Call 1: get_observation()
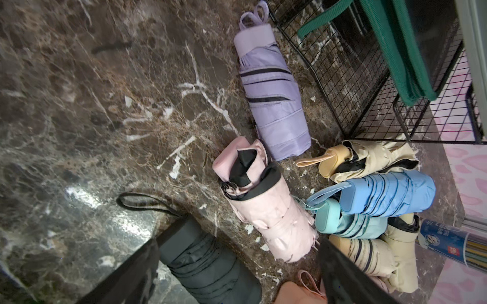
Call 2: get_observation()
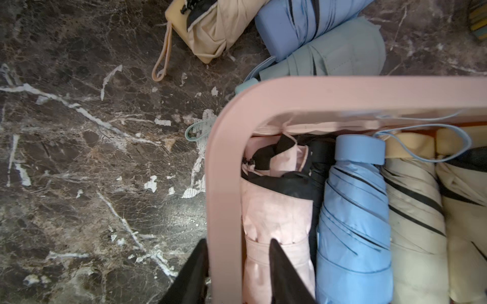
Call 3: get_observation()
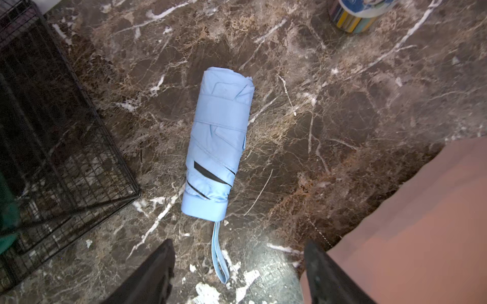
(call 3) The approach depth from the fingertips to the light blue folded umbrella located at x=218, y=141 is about 10.4 centimetres.
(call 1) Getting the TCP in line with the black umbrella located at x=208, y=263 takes 3.4 centimetres to the left and 11.0 centimetres down.
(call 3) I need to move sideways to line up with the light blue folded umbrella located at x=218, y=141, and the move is 2.1 centimetres to the left.
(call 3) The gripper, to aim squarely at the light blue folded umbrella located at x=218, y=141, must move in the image up.
